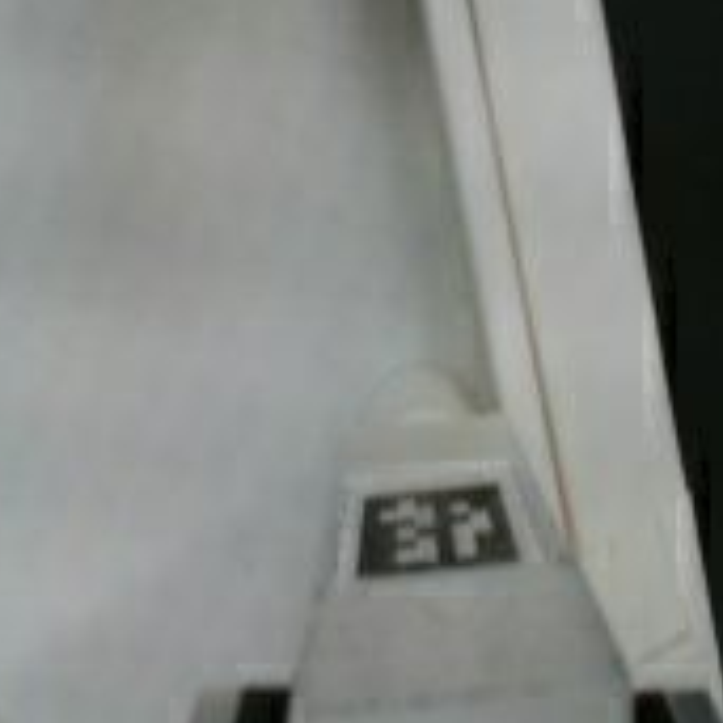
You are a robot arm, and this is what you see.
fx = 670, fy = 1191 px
**How far back from the lens is the spot at pixel (x=577, y=217)? (Unit: mm) Use a full sentence.**
The spot at pixel (x=577, y=217) has a depth from the camera of 115 millimeters.

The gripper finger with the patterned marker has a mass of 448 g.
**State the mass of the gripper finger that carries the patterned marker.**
The gripper finger has a mass of 448 g.

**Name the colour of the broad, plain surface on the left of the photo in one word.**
White

**Check which of the spot at (x=598, y=133) and the spot at (x=285, y=437) is farther from the camera. Use a full sentence.**
Of the spot at (x=598, y=133) and the spot at (x=285, y=437), the one farther from the camera is the spot at (x=285, y=437).

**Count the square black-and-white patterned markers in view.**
One marker

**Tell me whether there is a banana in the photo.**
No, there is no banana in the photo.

